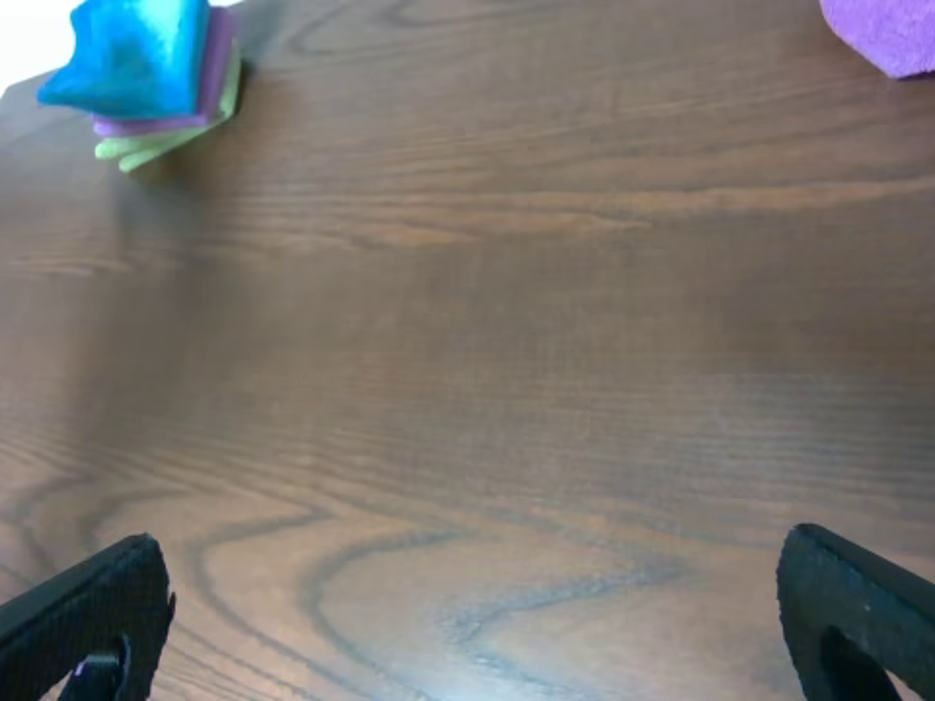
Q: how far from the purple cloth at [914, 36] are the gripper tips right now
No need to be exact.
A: My estimate: 14 in.
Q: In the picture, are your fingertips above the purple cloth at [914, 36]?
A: No.
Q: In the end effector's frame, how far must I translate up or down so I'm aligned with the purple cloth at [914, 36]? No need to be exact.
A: Shift 3 in up.
